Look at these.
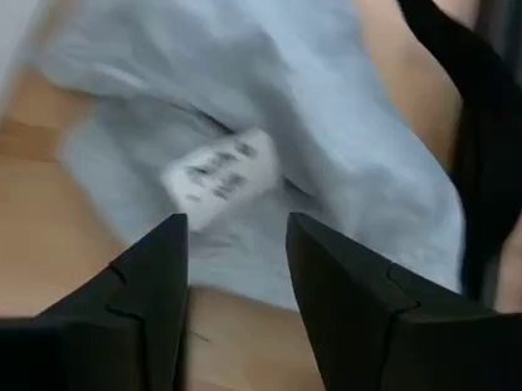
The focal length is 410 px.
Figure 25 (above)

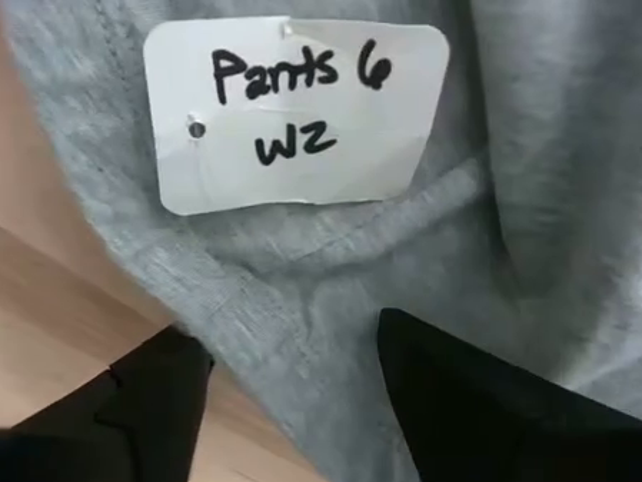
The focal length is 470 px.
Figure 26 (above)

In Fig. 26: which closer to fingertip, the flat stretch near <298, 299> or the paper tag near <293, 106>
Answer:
The flat stretch.
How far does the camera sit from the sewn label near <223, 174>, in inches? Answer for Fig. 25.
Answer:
7.2 inches.
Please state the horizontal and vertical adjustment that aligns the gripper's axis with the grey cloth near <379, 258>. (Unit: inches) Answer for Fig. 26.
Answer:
0.7 inches to the right and 0.7 inches up.
